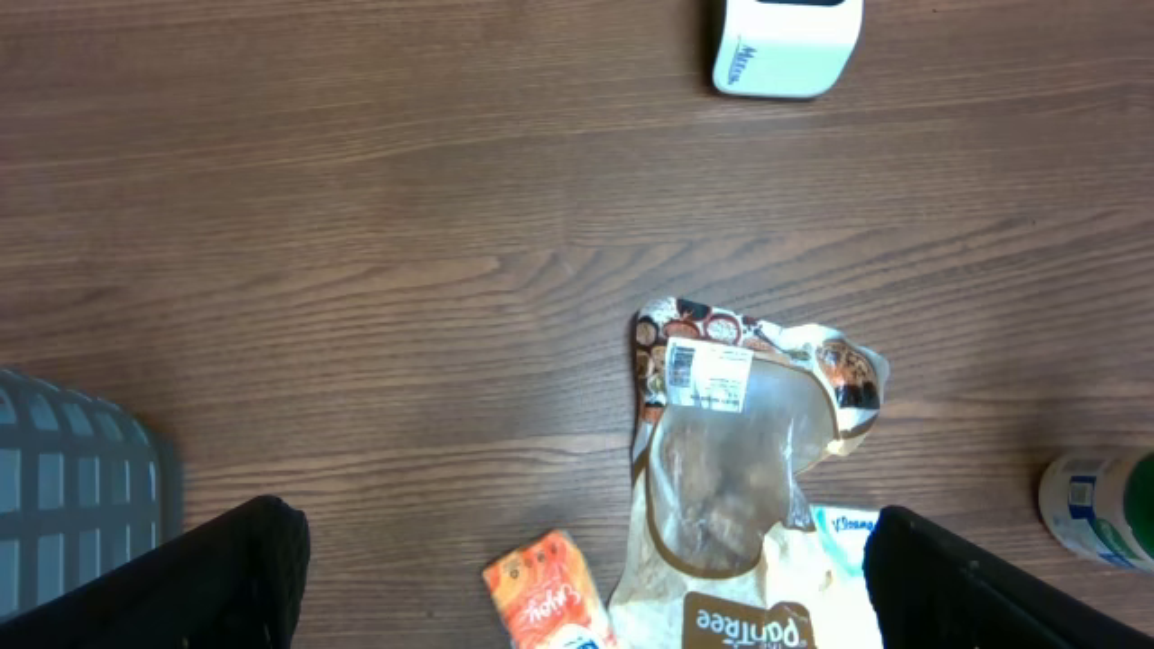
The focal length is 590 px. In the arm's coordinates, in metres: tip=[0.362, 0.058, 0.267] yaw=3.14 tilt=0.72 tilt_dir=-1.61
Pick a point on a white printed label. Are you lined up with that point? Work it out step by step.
White printed label: pixel (707, 366)
Where the gripper would land if it went straight down: (563, 497)
Error right in the picture ≈ 0.079 m
Error up in the picture ≈ 0.071 m
Picture right, in the arm's axes = (cos(yaw), sin(yaw)) = (cos(3.14), sin(3.14)) = (-1.000, 0.002)
Picture up, in the arm's axes = (-sin(yaw), cos(yaw)) = (-0.002, -1.000)
Move = error right × picture right + error up × picture up = 0.079 × (-1.000, 0.002) + 0.071 × (-0.002, -1.000) = (-0.079, -0.071) m
Target = tip + move = (0.362, 0.058) + (-0.079, -0.071) = (0.283, -0.013) m
Distance to move = √((-0.079)² + (-0.071)²) = 0.106 m
Lined up (within 0.02 m)? 0.106 ≥ 0.02, so no
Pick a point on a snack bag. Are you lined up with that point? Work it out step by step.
Snack bag: pixel (760, 390)
Where the gripper would land if it went straight down: (563, 497)
Error right in the picture ≈ 0.104 m
Error up in the picture ≈ 0.056 m
Picture right, in the arm's axes = (cos(yaw), sin(yaw)) = (cos(3.14), sin(3.14)) = (-1.000, 0.002)
Picture up, in the arm's axes = (-sin(yaw), cos(yaw)) = (-0.002, -1.000)
Move = error right × picture right + error up × picture up = 0.104 × (-1.000, 0.002) + 0.056 × (-0.002, -1.000) = (-0.104, -0.056) m
Target = tip + move = (0.362, 0.058) + (-0.104, -0.056) = (0.258, 0.002) m
Distance to move = √((-0.104)² + (-0.056)²) = 0.118 m
Lined up (within 0.02 m)? 0.118 ≥ 0.02, so no
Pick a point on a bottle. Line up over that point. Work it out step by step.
Bottle: pixel (1095, 493)
Where the gripper would land if it went straight down: (563, 497)
Error right in the picture ≈ 0.295 m
Error up in the picture ≈ 0.003 m
Picture right, in the arm's axes = (cos(yaw), sin(yaw)) = (cos(3.14), sin(3.14)) = (-1.000, 0.002)
Picture up, in the arm's axes = (-sin(yaw), cos(yaw)) = (-0.002, -1.000)
Move = error right × picture right + error up × picture up = 0.295 × (-1.000, 0.002) + 0.003 × (-0.002, -1.000) = (-0.295, -0.002) m
Target = tip + move = (0.362, 0.058) + (-0.295, -0.002) = (0.067, 0.056) m
Distance to move = √((-0.295)² + (-0.002)²) = 0.295 m
Lined up to begin with (within 0.02 m)? 0.295 ≥ 0.02, so no
